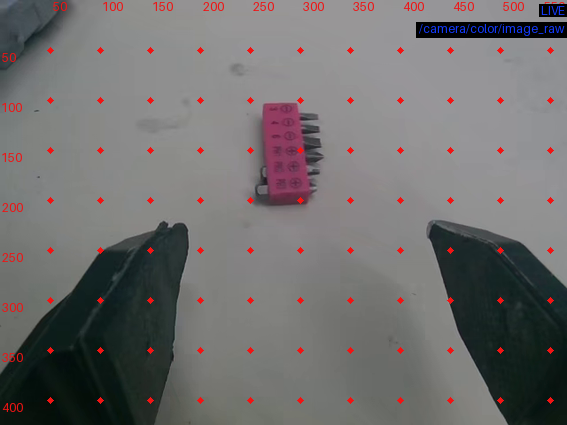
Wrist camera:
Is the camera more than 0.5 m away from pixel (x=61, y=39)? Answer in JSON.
{"estimate": false}
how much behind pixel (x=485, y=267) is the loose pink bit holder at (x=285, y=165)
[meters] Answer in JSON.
{"estimate_m": 0.068}
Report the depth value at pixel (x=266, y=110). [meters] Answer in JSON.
{"estimate_m": 0.152}
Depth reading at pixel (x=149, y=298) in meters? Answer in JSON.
{"estimate_m": 0.071}
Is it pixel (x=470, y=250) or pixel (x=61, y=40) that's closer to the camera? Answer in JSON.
{"estimate": "pixel (x=470, y=250)"}
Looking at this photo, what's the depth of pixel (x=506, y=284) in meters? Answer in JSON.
{"estimate_m": 0.065}
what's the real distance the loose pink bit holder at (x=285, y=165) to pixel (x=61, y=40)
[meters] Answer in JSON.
{"estimate_m": 0.154}
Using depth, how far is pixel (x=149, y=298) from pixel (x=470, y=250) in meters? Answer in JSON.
{"estimate_m": 0.069}
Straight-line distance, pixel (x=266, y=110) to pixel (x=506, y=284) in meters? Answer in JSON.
{"estimate_m": 0.116}
